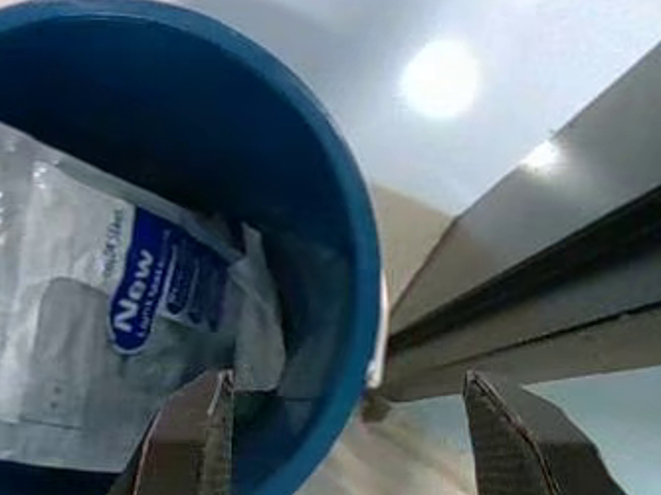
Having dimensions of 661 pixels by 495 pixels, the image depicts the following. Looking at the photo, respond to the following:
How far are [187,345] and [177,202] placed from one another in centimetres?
11.4

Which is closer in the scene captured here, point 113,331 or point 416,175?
point 113,331

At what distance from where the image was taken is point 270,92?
1.434ft

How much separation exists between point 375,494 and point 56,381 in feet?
1.040

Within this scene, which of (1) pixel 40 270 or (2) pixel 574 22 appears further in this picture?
(2) pixel 574 22

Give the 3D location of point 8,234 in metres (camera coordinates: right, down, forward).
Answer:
(-0.180, -0.007, 0.443)

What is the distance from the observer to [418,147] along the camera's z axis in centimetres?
75.1

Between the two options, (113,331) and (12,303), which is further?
(113,331)

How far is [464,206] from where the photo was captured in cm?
74.2

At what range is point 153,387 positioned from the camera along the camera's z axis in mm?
555

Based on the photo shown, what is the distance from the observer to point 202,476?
85mm

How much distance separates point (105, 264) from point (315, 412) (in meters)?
0.171

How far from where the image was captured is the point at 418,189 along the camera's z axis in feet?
2.435

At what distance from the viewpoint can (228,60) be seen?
0.437 m

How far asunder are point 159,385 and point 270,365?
3.76 inches

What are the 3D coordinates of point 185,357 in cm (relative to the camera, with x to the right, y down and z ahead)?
(-10.6, 8.0, 57.8)

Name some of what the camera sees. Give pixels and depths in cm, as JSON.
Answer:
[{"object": "packet", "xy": [26, 321], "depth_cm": 44.6}]

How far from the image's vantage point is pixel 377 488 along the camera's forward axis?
674 millimetres
